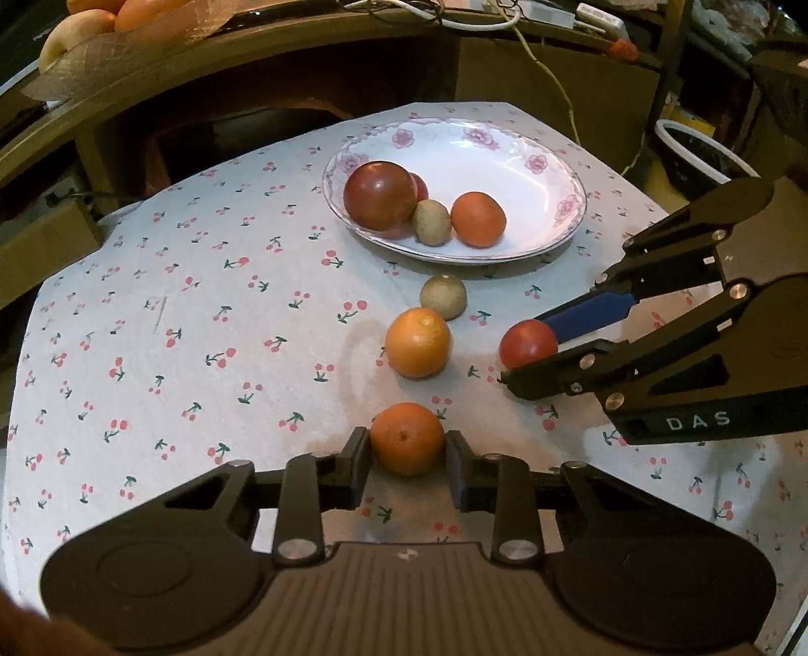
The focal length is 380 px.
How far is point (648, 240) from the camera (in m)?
0.147
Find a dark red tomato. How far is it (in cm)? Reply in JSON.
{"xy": [531, 340], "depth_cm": 17.0}
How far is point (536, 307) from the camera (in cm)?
21.7
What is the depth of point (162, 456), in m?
0.160
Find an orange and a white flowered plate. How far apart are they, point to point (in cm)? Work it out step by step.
Orange: at (408, 440), depth ≈ 14.7 cm
White flowered plate: at (458, 156), depth ≈ 29.1 cm
Difference in the image plane ≈ 20.7 cm
Depth difference = 29.1 - 14.7 = 14.4 cm
Straight-line distance = sqrt(difference in the image plane^2 + depth difference^2) = sqrt(20.7^2 + 14.4^2) = 25.2 cm
